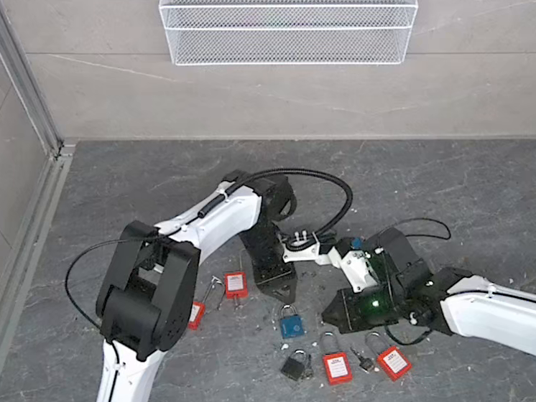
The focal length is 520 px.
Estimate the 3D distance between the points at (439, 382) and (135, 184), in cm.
72.9
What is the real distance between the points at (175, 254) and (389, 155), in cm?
75.0
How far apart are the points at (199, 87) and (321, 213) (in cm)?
39.0
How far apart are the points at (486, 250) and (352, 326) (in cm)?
41.2
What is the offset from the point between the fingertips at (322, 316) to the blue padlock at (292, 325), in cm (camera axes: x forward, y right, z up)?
4.4, -4.9, -2.6
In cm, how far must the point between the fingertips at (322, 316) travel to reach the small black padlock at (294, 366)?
9.8
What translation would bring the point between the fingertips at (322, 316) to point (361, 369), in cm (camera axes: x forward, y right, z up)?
0.3, 6.6, -9.0
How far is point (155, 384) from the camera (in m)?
0.877
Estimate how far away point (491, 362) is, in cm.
90.3
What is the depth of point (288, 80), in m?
1.136
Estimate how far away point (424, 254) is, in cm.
103.9
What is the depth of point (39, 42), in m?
1.073
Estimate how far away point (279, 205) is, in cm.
80.2
